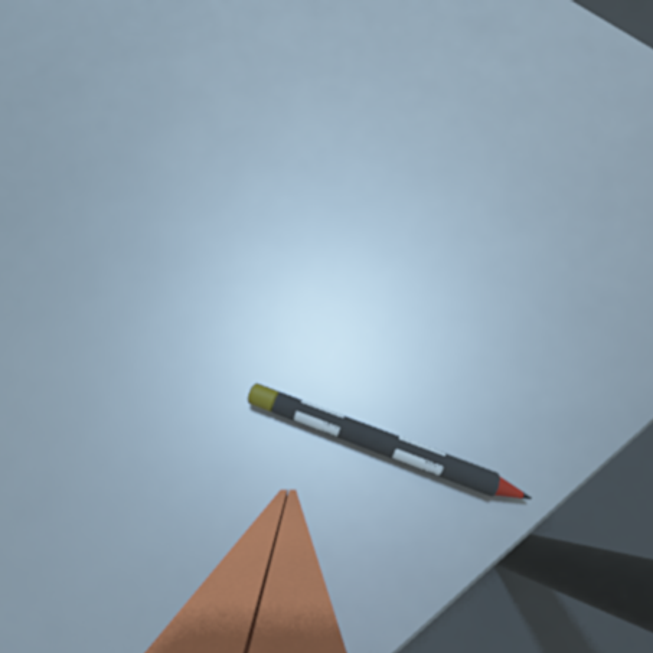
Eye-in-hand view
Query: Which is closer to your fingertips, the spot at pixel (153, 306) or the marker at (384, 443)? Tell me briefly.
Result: The marker at (384, 443), it's closer.
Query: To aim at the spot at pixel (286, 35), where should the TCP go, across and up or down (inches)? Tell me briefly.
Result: Roughly 0.7 inches to the left and 13.0 inches up.
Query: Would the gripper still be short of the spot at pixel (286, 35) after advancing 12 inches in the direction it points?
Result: no
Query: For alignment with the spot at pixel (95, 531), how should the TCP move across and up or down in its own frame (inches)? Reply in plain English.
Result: Needs 3.9 inches to the left and 1.3 inches down to point at the spot at pixel (95, 531).
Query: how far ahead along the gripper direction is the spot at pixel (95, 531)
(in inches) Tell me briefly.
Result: About 1.9 inches along the axis.
